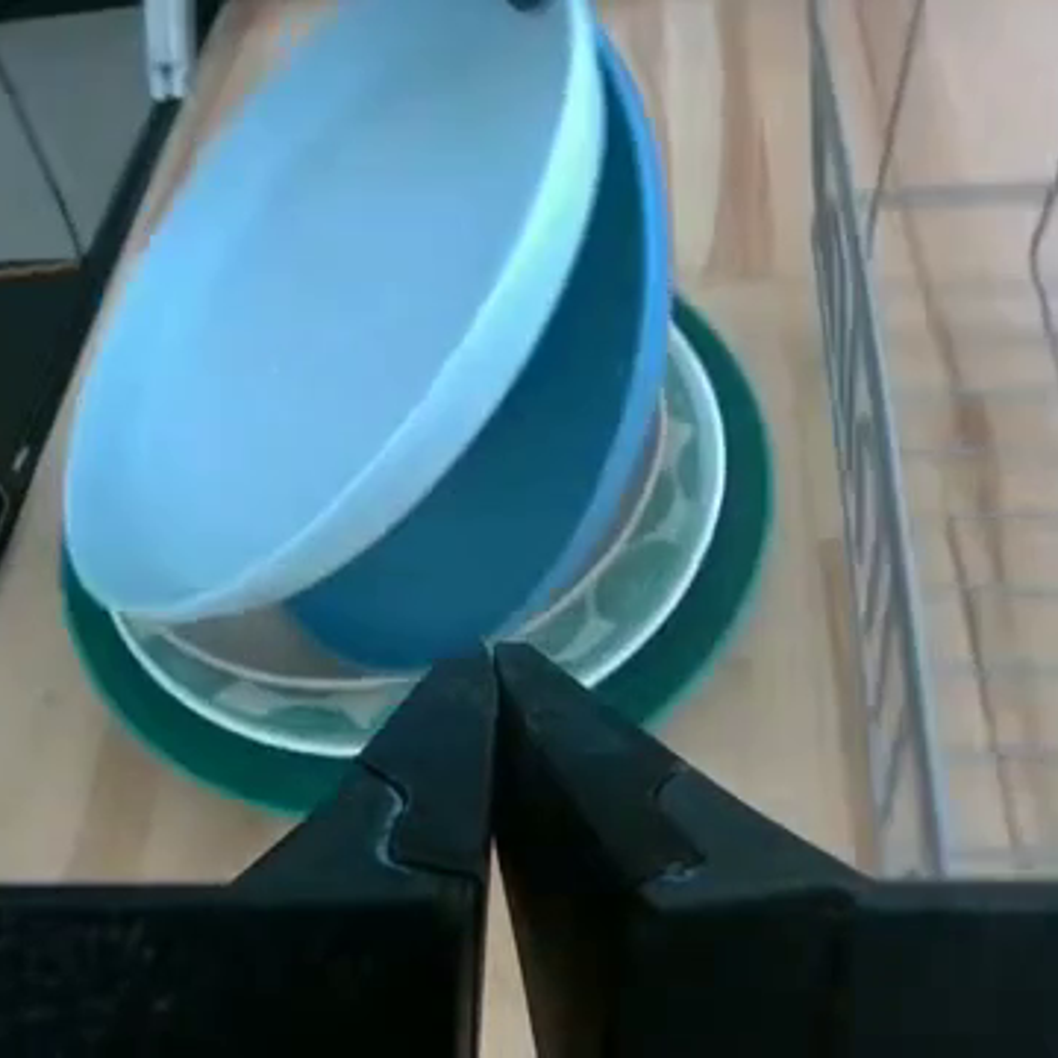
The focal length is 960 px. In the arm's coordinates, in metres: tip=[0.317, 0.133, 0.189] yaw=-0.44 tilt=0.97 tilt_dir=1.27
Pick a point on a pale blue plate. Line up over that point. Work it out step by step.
Pale blue plate: at (330, 295)
Going straight down, the gripper lands at: (605, 979)
Error right in the picture ≈ -0.053 m
Error up in the picture ≈ 0.153 m
Picture right, in the arm's axes = (cos(yaw), sin(yaw)) = (cos(-0.44), sin(-0.44)) = (0.905, -0.426)
Picture up, in the arm's axes = (-sin(yaw), cos(yaw)) = (0.426, 0.905)
Move = error right × picture right + error up × picture up = -0.053 × (0.905, -0.426) + 0.153 × (0.426, 0.905) = (0.017, 0.161) m
Target = tip + move = (0.317, 0.133) + (0.017, 0.161) = (0.334, 0.294) m
Length of the move = √(0.017² + 0.161²) = 0.162 m
Lined up before the move (within 0.02 m)? 0.162 ≥ 0.02, so no
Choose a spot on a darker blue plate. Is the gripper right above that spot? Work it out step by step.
Darker blue plate: at (521, 504)
Going straight down, the gripper lands at: (605, 979)
Error right in the picture ≈ -0.004 m
Error up in the picture ≈ 0.075 m
Picture right, in the arm's axes = (cos(yaw), sin(yaw)) = (cos(-0.44), sin(-0.44)) = (0.905, -0.426)
Picture up, in the arm's axes = (-sin(yaw), cos(yaw)) = (0.426, 0.905)
Move = error right × picture right + error up × picture up = -0.004 × (0.905, -0.426) + 0.075 × (0.426, 0.905) = (0.028, 0.070) m
Target = tip + move = (0.317, 0.133) + (0.028, 0.070) = (0.345, 0.203) m
Length of the move = √(0.028² + 0.070²) = 0.075 m
Lined up (within 0.02 m)? 0.075 ≥ 0.02, so no
